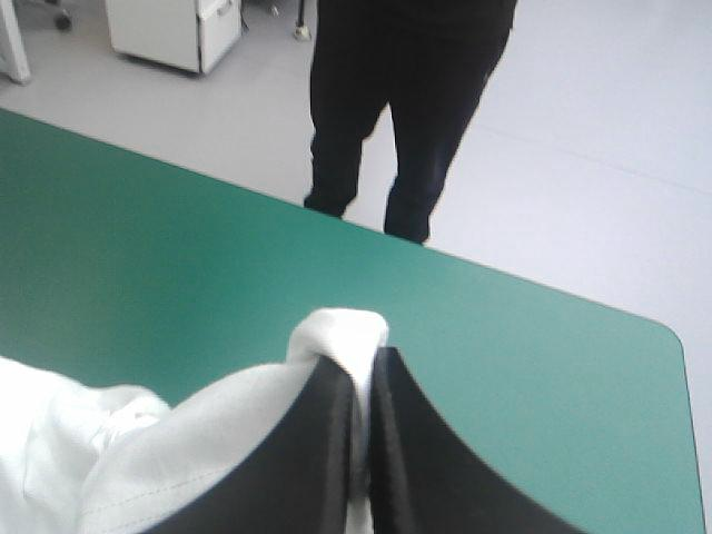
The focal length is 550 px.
* **measured depth of the spot at pixel (336, 191):** 1.4 m
* **camera-to-spot at pixel (580, 110) distance:** 2.3 m
* **more remote of the spot at pixel (256, 162) and the spot at pixel (263, 305):** The spot at pixel (256, 162)
